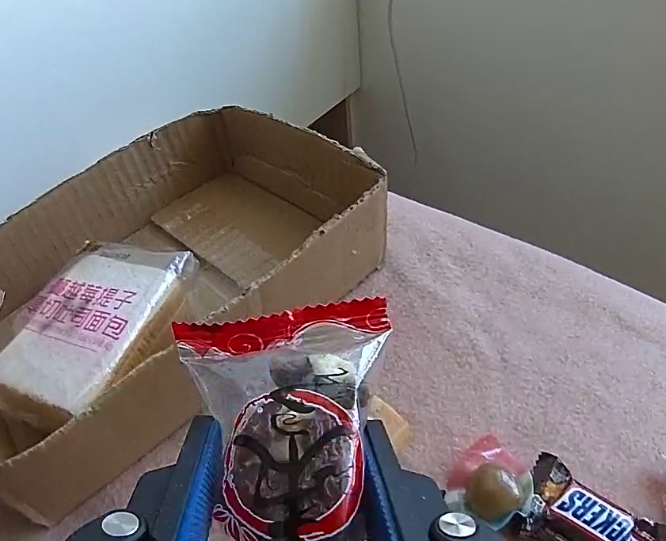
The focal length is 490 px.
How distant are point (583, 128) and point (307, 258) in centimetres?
55.1

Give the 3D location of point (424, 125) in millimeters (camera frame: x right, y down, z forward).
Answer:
(147, -229, 741)

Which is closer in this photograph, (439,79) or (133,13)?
(133,13)

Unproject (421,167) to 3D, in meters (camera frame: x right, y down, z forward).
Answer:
(0.149, -0.171, 0.792)

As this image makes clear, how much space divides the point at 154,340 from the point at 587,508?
0.22 metres

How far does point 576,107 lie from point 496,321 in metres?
0.47

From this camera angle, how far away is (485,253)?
307 millimetres

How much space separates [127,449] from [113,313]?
6.7 centimetres

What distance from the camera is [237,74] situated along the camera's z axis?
530 millimetres

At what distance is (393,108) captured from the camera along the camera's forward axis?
75.6cm

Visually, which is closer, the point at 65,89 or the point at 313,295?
the point at 313,295

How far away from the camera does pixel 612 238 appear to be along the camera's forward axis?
0.66 m

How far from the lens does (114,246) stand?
0.26 meters

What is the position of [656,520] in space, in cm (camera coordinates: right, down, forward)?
(16.4, 11.6, 17.7)

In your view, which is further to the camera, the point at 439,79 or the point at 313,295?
the point at 439,79

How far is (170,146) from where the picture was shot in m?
0.34

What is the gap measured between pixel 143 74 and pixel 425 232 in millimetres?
306

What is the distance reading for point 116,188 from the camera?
315 mm

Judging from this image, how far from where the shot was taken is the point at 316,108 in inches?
27.46

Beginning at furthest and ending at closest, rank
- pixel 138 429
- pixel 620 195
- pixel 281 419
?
pixel 620 195
pixel 138 429
pixel 281 419

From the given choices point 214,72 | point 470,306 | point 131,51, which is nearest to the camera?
point 470,306

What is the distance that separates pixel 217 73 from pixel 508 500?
19.50 inches

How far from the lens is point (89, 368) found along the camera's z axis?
0.658 feet
